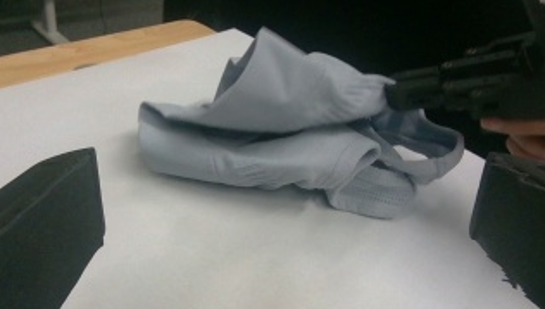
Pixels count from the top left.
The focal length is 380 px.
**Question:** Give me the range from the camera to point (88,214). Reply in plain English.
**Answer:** Looks like 0.083 m.

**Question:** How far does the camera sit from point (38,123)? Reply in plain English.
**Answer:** 0.330 m from the camera.

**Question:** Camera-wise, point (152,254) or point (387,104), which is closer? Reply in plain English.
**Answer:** That's point (152,254).

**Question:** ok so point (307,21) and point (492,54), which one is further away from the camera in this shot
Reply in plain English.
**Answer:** Point (307,21), by depth.

